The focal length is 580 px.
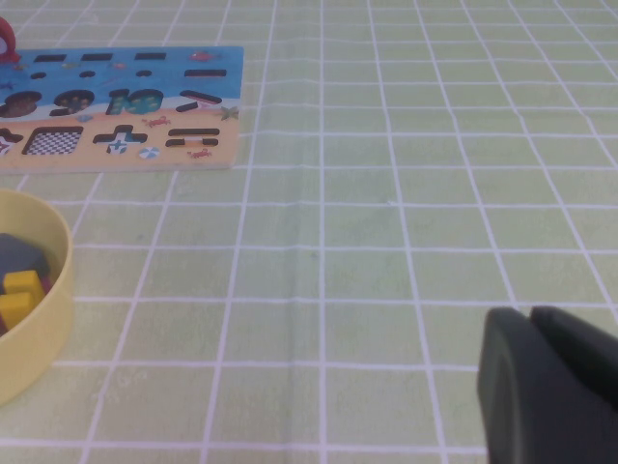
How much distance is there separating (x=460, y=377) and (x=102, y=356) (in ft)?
0.56

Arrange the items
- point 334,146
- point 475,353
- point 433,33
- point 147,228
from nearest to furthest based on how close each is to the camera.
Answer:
point 475,353 → point 147,228 → point 334,146 → point 433,33

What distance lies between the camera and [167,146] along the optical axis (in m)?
0.42

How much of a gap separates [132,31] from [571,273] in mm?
457

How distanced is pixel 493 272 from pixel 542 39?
1.039ft

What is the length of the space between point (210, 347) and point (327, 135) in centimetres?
20.2

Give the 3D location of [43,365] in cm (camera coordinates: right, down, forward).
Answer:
(-12.0, 6.0, 27.5)

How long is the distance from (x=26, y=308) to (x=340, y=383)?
0.15 metres

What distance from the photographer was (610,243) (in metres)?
0.33

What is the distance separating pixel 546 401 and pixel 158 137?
38.7 cm

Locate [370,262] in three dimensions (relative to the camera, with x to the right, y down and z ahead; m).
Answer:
(0.039, 0.013, 0.325)

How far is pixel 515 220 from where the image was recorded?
346 millimetres

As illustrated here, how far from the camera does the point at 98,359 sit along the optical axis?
0.930 ft

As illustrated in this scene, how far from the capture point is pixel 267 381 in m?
0.27

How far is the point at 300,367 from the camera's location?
273mm

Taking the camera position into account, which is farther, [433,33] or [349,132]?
[433,33]

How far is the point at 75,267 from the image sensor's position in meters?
0.33

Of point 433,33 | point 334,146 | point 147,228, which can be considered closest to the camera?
point 147,228

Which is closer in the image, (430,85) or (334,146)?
(334,146)

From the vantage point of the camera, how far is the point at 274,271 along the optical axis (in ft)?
1.06

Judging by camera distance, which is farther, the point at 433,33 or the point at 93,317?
the point at 433,33

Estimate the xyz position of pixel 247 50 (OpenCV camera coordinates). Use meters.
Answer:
(-0.049, -0.171, 0.531)

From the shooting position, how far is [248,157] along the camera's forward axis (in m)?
0.41
